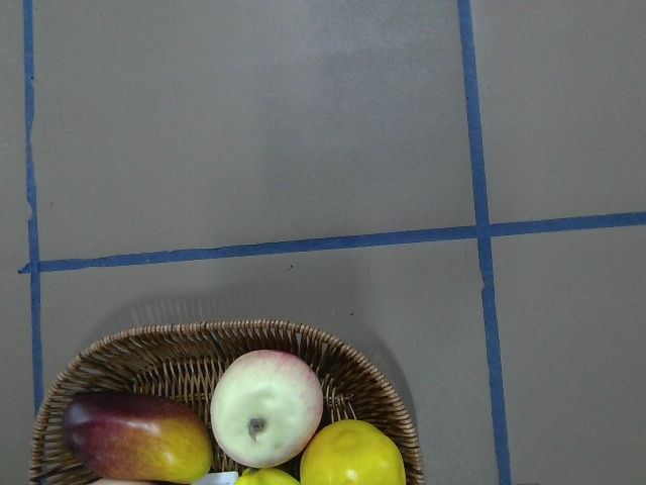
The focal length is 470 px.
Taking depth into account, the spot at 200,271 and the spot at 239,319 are 2.2 inches apart.
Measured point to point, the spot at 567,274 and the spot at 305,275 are 8.2 inches apart.
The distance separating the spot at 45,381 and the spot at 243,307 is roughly 7.9 inches.
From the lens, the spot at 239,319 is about 15.8 inches away.
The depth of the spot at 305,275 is 15.5 inches.
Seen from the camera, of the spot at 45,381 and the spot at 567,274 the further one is the spot at 45,381.
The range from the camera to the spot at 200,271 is 16.0 inches.
